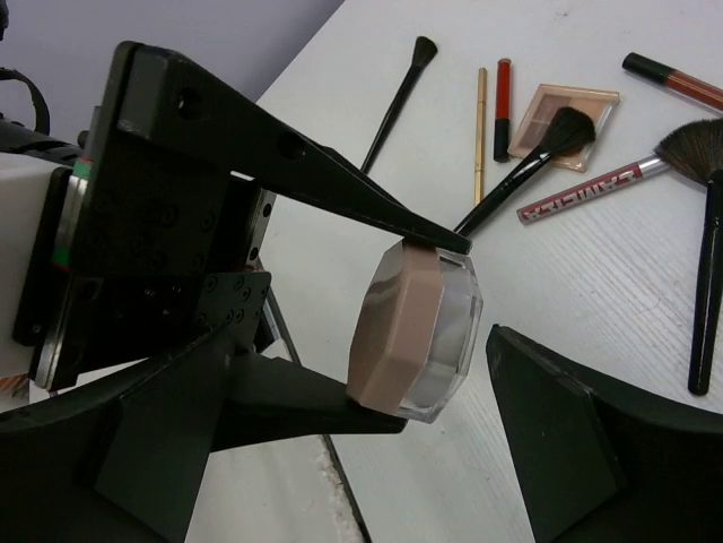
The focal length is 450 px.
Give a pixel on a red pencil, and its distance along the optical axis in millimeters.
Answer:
[503,108], 403 millimeters

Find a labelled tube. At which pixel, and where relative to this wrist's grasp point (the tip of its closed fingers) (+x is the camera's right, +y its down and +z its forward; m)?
(588, 190), offset (0.179, -0.082, 0.193)

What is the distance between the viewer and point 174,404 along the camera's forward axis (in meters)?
0.103

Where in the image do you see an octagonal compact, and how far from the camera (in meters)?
(412, 330), 0.143 meters

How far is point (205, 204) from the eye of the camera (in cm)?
14.4

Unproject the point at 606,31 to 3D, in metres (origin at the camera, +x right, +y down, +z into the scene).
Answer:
(0.213, -0.204, 0.376)

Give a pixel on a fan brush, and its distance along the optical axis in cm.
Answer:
(706, 226), 29.4 cm

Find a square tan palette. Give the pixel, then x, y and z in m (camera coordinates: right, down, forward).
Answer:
[585, 101], at (0.189, -0.140, 0.366)

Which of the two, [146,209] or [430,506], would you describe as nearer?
[146,209]

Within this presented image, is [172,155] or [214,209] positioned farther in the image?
[214,209]

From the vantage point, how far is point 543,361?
104mm

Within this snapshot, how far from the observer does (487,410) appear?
0.353 metres

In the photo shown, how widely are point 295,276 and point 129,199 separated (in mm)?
396

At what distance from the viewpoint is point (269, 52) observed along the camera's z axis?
64.3 centimetres

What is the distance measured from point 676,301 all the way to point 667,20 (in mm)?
227

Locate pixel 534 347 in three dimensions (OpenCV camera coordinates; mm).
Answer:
(46, 20, 114)

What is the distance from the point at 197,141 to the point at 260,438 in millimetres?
100

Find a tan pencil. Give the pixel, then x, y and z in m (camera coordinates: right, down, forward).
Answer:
(482,129), at (0.118, -0.132, 0.418)

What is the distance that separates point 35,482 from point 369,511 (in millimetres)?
378

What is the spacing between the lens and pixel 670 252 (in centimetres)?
30.9

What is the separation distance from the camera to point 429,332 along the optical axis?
14.3cm

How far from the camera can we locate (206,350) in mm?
124

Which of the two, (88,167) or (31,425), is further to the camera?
(88,167)
